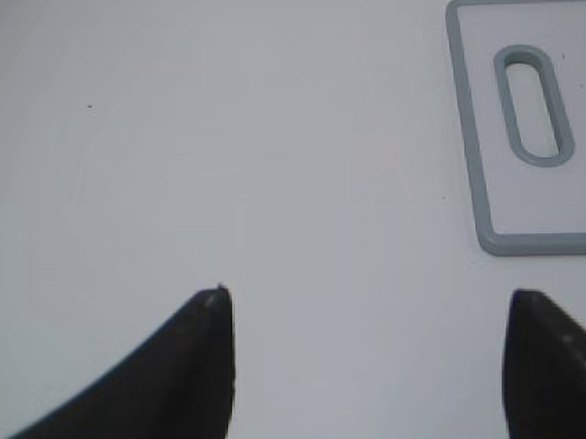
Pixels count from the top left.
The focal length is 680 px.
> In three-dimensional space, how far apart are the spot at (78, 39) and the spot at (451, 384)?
Just about 38.1 centimetres.
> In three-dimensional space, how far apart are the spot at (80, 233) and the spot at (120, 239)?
Just about 2.5 centimetres.
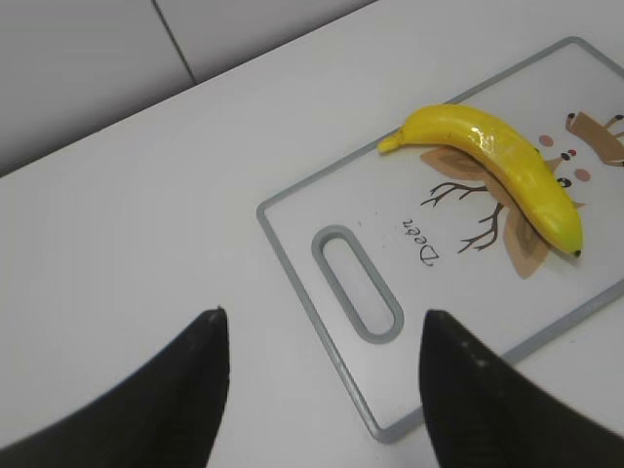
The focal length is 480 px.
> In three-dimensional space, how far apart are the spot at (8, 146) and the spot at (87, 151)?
Just about 8.9 centimetres.
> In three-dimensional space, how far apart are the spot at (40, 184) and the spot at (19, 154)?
Just about 5.9 centimetres.
